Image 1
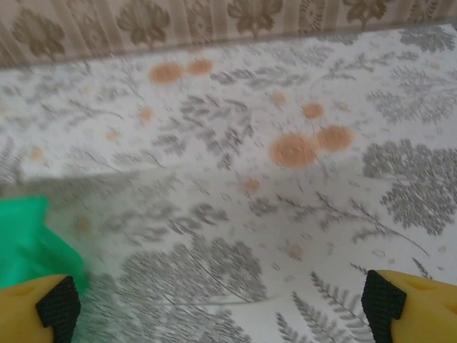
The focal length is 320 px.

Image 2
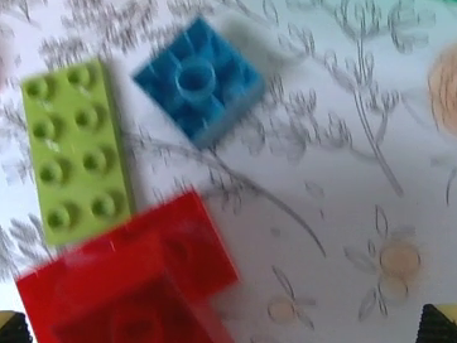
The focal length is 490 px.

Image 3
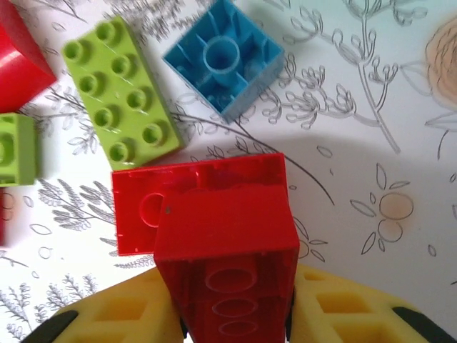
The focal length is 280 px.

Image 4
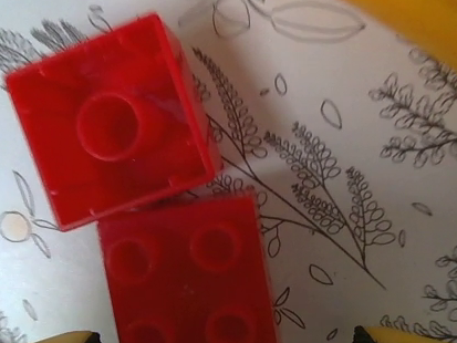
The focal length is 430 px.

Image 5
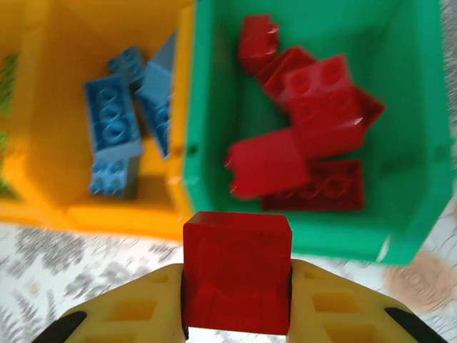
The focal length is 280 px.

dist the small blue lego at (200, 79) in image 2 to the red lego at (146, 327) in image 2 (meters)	0.083
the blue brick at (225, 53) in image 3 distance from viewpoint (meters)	0.104
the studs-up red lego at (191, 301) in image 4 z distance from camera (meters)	0.082
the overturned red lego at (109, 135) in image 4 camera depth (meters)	0.081
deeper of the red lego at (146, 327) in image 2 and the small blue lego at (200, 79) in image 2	small blue lego
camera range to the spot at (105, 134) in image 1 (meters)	0.326
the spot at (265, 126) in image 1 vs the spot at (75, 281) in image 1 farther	spot at (265, 126) in image 1
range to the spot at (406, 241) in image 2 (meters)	0.166
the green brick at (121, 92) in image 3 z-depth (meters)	0.117
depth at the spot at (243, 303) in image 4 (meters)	0.081
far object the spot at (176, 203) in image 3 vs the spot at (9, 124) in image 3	spot at (9, 124) in image 3
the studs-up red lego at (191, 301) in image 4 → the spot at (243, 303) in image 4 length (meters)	0.010
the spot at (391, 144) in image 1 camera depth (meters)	0.292
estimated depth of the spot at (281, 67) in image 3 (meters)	0.110
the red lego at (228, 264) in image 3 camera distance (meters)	0.061
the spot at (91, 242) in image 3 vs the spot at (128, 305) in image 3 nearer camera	spot at (128, 305) in image 3
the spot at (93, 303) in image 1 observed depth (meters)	0.231
